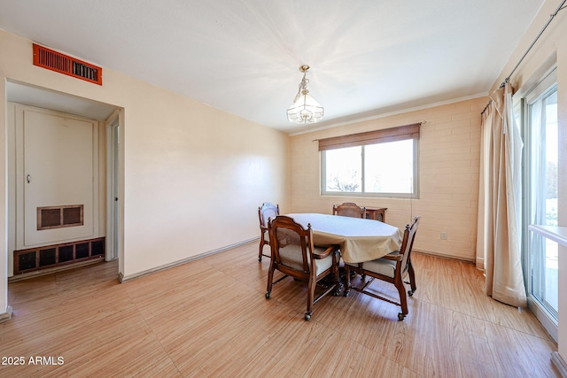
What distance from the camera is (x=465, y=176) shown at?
118 inches

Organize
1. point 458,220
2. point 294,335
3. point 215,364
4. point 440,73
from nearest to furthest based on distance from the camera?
1. point 215,364
2. point 294,335
3. point 440,73
4. point 458,220

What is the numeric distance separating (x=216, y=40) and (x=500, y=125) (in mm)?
2910

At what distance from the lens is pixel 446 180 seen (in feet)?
10.3

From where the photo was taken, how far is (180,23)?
64.9 inches

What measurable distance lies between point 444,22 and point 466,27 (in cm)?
22

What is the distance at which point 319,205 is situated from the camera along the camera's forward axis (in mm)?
4570

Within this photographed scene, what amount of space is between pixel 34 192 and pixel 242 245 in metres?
3.04

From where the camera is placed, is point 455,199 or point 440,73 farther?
point 455,199

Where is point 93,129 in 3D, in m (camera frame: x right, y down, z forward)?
(-3.04, -0.95, 3.18)

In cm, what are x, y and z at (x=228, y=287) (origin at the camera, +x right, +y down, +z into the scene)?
(-65, 115, 233)

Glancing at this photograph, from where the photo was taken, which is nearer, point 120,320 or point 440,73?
point 120,320

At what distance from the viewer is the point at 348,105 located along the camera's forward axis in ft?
10.9

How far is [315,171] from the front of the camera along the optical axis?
463 centimetres

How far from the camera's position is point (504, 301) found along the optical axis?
1.92m

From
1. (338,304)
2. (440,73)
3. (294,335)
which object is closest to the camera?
(294,335)

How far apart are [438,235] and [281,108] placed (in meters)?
3.34

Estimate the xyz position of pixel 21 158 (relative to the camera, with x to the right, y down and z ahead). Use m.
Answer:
(-3.45, -0.41, 2.61)

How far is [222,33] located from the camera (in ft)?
5.71

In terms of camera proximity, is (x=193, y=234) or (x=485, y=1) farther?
(x=193, y=234)

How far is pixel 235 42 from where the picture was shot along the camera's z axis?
1846mm

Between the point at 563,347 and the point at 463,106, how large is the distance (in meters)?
2.99

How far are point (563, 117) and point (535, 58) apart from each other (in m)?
0.71
